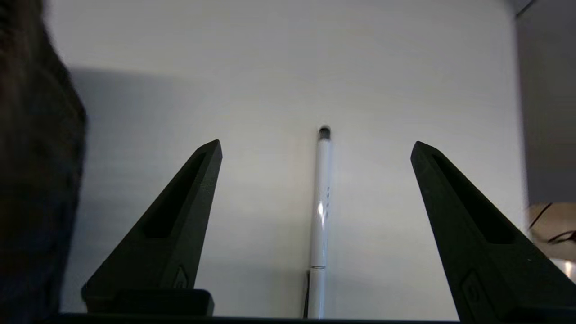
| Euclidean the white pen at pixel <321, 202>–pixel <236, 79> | 122 mm |
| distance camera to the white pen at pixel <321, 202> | 217 mm |
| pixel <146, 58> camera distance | 239 mm |
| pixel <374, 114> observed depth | 236 mm |
